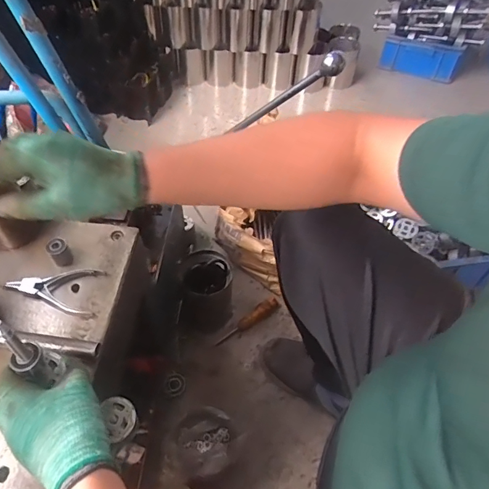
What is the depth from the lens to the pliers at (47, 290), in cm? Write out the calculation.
Opposite edges: (4, 287), (107, 275)
Real span parallel to the image plane ≈ 14.2 cm
Apparent span = sqrt((107 - 4)^2 + (287 - 275)^2) = 104 px
Focal length ≈ 410 px
Depth = focal length * real span / apparent span = 410 * 14.2 / 104 = 56.0 cm
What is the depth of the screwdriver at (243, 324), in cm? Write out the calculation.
Opposite edges: (215, 346), (277, 299)
Real span parallel to the image plane ≈ 18.7 cm
Apparent span = sqrt((277 - 215)^2 + (346 - 299)^2) = 78 px
Depth = focal length * real span / apparent span = 410 * 18.7 / 78 = 98.3 cm
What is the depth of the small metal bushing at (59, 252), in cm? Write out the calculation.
Opposite edges: (51, 239), (69, 266)
Real span parallel to the image plane ≈ 4.7 cm
Apparent span = sqrt((69 - 51)^2 + (266 - 239)^2) = 32 px
Depth = focal length * real span / apparent span = 410 * 4.7 / 32 = 60.2 cm
